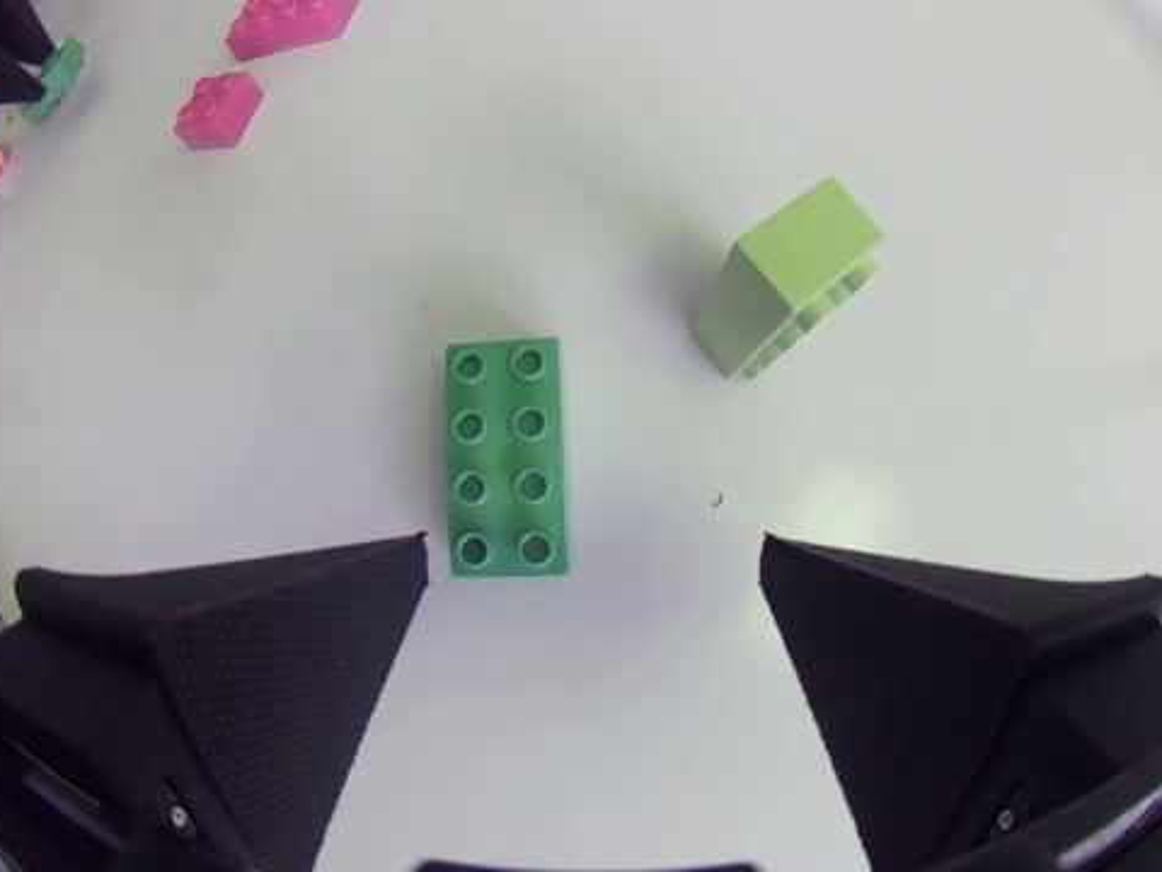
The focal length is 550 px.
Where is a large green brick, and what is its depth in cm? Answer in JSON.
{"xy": [504, 456], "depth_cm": 14.0}
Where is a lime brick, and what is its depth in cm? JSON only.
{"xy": [790, 279], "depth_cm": 10.3}
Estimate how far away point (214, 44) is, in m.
0.200
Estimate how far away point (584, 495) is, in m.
0.158
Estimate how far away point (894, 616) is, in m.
0.067
